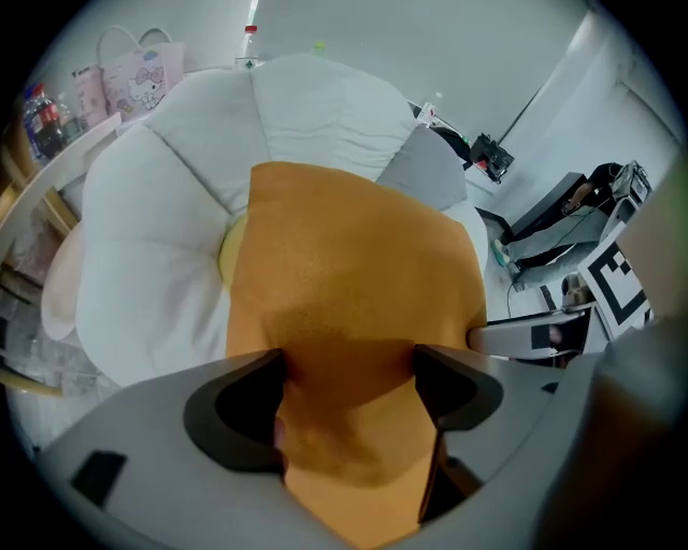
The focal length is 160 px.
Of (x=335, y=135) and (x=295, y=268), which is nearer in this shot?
(x=295, y=268)

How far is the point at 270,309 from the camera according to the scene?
10.8 centimetres

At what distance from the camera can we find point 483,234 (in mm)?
364

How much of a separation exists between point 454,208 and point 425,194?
3.68 inches

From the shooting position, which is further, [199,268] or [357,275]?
[199,268]

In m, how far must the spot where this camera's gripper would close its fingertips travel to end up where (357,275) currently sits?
0.05

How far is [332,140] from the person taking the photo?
1.047ft

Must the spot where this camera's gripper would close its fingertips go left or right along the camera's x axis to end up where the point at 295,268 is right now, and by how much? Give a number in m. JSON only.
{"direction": "left", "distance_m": 0.044}

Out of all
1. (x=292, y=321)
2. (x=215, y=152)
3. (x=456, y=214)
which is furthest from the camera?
(x=456, y=214)

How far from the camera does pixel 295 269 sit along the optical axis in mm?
112

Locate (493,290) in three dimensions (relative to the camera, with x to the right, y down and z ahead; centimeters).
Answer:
(94.2, 11.8, 81.5)

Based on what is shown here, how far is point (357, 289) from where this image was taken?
0.381 ft

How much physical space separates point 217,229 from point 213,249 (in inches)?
1.50

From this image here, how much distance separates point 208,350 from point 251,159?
13.37 inches

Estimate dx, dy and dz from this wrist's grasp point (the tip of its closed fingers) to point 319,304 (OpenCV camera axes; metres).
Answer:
(-0.026, -0.031, -0.001)

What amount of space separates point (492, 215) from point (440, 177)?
1812 millimetres

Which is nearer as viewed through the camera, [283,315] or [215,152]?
[283,315]

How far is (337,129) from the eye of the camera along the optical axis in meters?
0.31

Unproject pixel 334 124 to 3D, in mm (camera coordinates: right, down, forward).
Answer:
(-25, -344, 298)

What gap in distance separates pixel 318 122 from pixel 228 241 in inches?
12.52

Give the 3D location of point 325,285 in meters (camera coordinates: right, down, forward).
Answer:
(-0.014, 0.009, 0.112)

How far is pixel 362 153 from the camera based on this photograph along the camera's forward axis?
35.2cm

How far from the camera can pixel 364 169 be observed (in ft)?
1.24

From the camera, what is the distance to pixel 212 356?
15.0 cm

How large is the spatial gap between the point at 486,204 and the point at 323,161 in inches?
66.28

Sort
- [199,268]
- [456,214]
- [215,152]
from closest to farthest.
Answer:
[199,268], [215,152], [456,214]
